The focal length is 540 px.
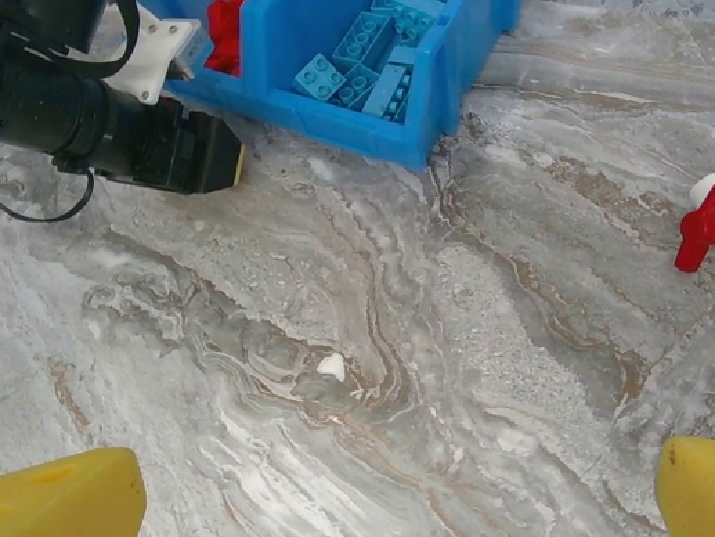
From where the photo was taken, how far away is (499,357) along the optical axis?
362 mm

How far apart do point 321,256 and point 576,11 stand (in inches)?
13.53

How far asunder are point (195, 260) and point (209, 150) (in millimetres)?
95

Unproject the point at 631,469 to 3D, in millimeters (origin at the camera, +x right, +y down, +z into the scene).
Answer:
(164, 121, 313)

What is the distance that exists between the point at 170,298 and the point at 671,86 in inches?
17.79

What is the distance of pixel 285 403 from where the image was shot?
0.379m

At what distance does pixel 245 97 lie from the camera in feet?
1.504

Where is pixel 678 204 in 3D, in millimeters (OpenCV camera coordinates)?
(240, -48, 386)

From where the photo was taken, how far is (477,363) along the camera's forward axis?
14.31 inches

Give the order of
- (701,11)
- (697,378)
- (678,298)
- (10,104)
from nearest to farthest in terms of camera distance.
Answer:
1. (10,104)
2. (697,378)
3. (678,298)
4. (701,11)

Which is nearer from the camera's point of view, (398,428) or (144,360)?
(398,428)

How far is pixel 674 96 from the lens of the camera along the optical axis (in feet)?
1.420

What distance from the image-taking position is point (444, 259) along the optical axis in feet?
1.332

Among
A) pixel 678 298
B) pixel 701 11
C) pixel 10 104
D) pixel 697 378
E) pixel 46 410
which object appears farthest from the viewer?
pixel 701 11

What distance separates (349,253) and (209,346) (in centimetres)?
12.6

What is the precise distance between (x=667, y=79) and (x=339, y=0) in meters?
0.296

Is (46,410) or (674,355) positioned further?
(46,410)

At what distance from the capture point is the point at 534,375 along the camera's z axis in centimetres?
35.1

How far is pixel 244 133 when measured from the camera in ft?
1.681

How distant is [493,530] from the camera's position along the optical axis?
315 millimetres

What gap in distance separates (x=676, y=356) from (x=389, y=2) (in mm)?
408

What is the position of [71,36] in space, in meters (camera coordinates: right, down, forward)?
(-0.161, -0.130, 0.311)

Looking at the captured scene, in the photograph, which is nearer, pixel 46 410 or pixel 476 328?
pixel 476 328
